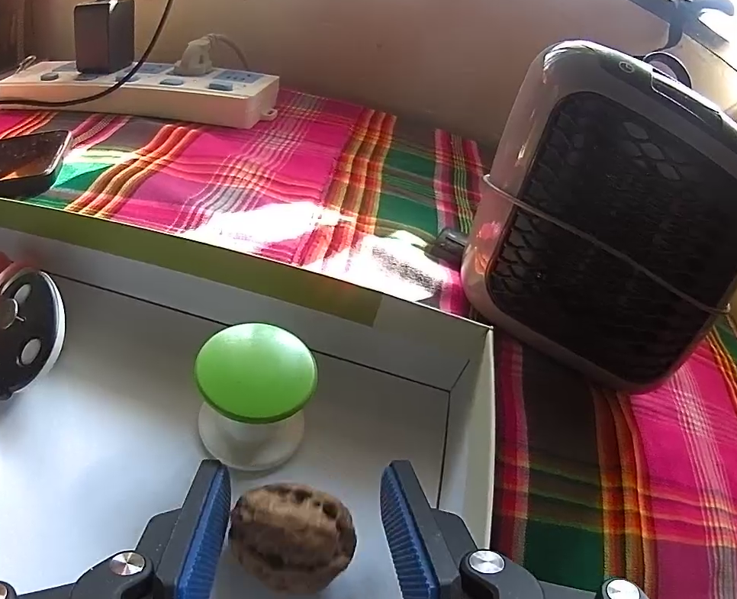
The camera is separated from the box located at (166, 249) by 15 centimeters.
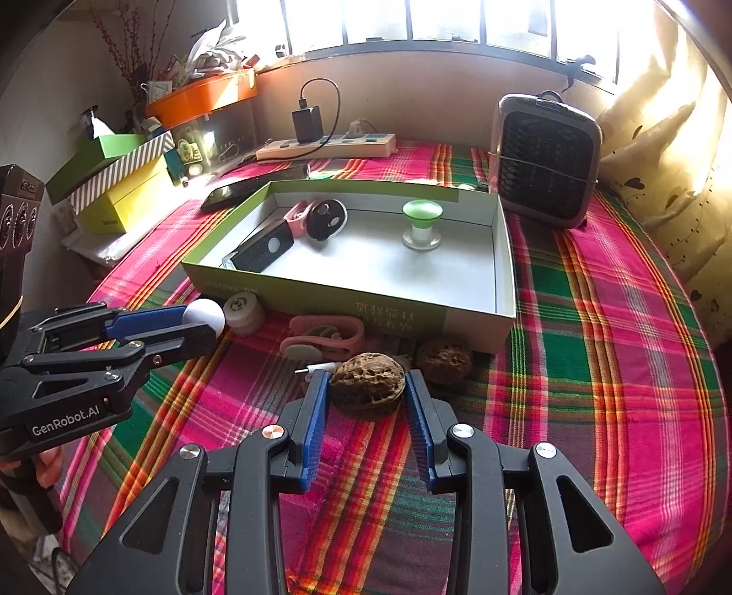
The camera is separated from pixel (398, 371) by 11 centimeters.
